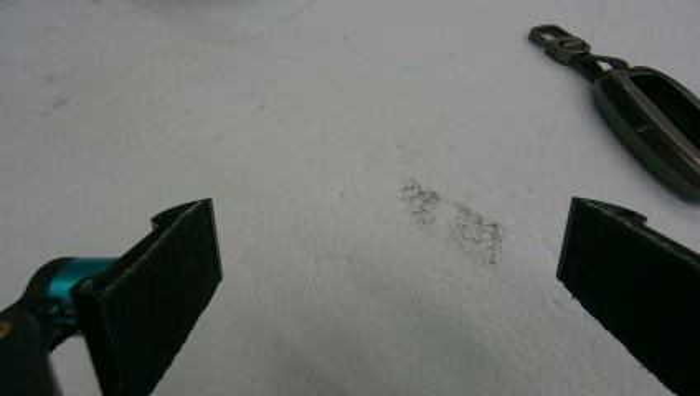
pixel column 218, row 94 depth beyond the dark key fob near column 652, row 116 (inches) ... 1.9
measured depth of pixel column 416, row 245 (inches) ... 6.0
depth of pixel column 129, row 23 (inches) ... 10.9
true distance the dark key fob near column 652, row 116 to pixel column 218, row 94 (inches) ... 9.1
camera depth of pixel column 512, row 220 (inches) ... 6.2
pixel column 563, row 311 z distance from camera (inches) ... 5.2
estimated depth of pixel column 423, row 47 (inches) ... 9.6
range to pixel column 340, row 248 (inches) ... 6.0
